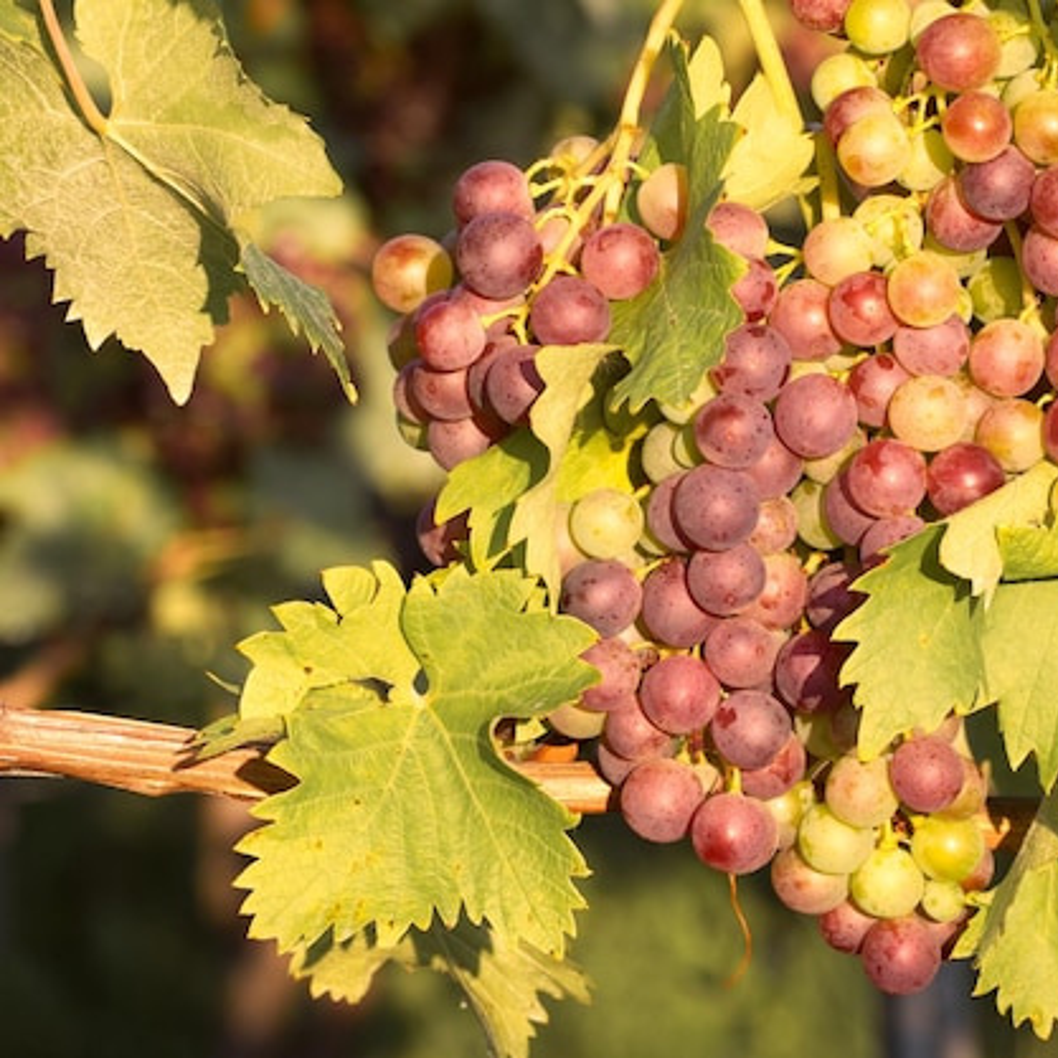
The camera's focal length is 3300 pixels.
What's the distance to the spot at pixel x=224, y=143 from the camera position, in centimeters? Answer in JSON.
=> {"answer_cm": 65.4}
What distance separates the spot at pixel x=942, y=156 from the camera, in centimeters? Answer in JSON.
=> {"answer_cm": 63.8}
is the green grape leaf at x=427, y=782 closer than 27cm to the camera
Answer in JSON.
=> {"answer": false}
Please tell me the depth of the spot at pixel x=143, y=24 as seen from the camera. In centimeters, please. Answer in JSON.
=> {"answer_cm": 65.5}
How far is the green grape leaf at x=427, y=782 to the spot at pixel x=224, y=143, in centimeters? Answer in JSON.
=> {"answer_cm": 13.4}
If I drew a straight line from the spot at pixel x=942, y=156 to the spot at pixel x=952, y=92, how long would it be, in centimeters? Answer in JSON.
=> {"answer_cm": 1.4}
Estimate how far from the lens the spot at pixel x=952, y=92 is. In centimeters, please. Answer in JSON.
=> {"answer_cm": 64.3}
